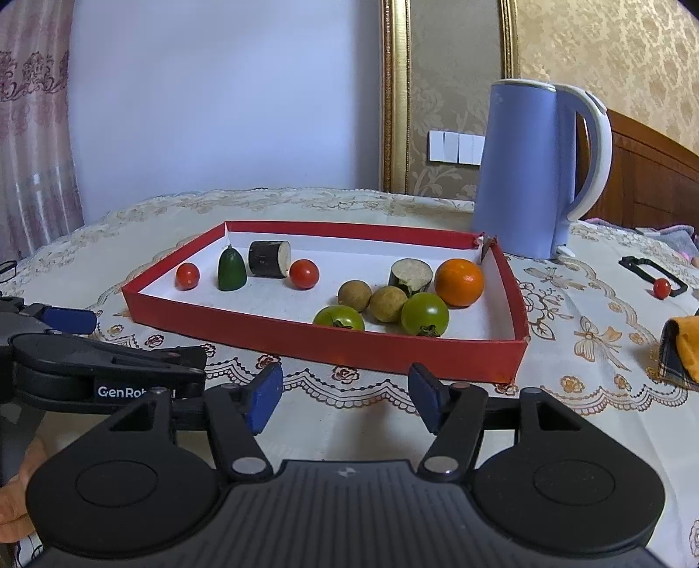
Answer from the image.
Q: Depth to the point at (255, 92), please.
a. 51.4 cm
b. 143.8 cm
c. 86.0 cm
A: c.
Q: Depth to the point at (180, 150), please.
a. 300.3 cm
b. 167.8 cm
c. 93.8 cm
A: c.
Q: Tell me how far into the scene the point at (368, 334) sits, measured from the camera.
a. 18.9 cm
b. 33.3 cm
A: a.
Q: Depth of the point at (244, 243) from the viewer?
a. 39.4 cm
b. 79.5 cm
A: a.
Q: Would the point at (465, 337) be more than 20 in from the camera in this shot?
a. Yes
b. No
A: b.
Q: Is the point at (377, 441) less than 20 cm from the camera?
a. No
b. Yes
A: b.
